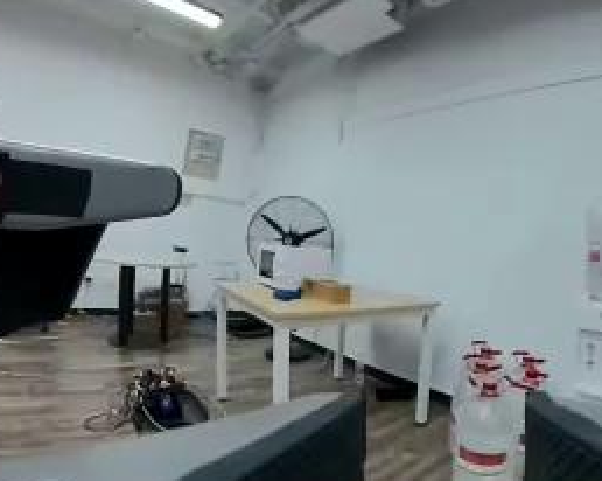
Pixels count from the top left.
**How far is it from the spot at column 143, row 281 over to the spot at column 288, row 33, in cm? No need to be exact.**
297 cm

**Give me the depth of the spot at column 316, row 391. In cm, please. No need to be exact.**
245 cm

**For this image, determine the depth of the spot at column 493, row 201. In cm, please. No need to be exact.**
191 cm

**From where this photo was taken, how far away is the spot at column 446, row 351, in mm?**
2128 mm

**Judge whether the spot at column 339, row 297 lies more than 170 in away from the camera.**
no

